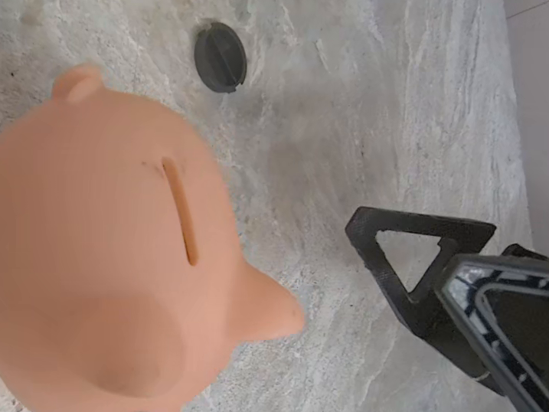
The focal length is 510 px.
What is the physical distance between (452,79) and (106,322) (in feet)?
1.580

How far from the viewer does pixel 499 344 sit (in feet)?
0.758

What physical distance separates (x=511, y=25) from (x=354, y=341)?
432 mm

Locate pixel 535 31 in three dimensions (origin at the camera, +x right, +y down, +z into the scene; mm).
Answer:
(260, -165, 680)

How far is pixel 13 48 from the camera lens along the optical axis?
0.220m

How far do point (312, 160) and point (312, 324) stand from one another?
0.343 feet

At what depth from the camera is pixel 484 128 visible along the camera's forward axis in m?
0.601

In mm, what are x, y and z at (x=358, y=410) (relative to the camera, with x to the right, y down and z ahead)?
(58, 141, 387)

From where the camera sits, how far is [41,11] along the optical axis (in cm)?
23.4

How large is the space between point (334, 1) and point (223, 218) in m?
0.283

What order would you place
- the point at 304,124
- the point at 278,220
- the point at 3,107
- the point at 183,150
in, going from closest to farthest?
the point at 183,150, the point at 3,107, the point at 278,220, the point at 304,124

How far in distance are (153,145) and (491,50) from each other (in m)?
0.541

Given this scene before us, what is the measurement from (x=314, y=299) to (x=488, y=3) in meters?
0.403

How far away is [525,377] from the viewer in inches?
9.04

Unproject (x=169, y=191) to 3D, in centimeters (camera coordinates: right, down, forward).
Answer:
(-3.3, -0.4, 15.7)

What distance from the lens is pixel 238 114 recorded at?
327 millimetres

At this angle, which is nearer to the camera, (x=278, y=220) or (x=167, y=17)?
(x=167, y=17)

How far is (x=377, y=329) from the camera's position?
0.415m

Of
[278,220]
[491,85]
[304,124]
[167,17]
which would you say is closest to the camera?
[167,17]

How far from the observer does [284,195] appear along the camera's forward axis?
0.351 meters

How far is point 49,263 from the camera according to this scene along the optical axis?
138 mm

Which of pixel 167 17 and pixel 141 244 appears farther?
pixel 167 17

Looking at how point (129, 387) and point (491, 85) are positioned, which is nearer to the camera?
point (129, 387)
